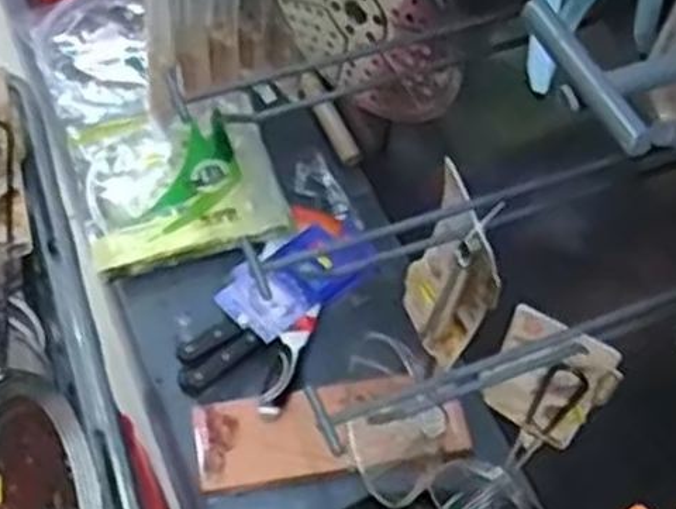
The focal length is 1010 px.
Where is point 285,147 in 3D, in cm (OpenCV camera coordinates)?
(-8.1, -16.5, 155.0)

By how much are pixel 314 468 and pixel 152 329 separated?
1.023ft

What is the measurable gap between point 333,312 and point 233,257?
0.17 meters

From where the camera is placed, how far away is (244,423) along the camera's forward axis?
1321 millimetres

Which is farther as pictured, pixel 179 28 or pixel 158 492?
pixel 158 492

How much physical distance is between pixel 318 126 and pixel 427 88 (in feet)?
2.16

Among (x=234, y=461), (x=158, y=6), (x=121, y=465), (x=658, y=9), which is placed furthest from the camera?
(x=234, y=461)

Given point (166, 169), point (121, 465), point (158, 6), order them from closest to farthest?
point (121, 465) < point (158, 6) < point (166, 169)

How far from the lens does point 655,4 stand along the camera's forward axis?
578 millimetres

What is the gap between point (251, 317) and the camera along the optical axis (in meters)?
1.40

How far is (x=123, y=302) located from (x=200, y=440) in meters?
0.26

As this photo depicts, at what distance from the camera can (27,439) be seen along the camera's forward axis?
834 mm

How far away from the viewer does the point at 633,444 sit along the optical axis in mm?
1192

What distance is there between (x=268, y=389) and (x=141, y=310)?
22.7 cm

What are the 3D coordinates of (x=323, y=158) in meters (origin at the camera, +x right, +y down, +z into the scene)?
(-0.023, -0.149, 1.573)

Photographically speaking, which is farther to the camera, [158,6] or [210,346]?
[210,346]

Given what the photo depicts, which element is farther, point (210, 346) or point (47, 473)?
point (210, 346)

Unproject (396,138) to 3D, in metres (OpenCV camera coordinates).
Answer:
(0.091, -0.180, 1.574)

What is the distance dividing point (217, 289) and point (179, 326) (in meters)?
0.07

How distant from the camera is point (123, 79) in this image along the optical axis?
166.8cm

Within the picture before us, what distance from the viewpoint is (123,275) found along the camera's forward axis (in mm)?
1447

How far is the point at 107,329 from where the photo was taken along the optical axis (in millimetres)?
1468

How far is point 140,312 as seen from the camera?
4.737ft
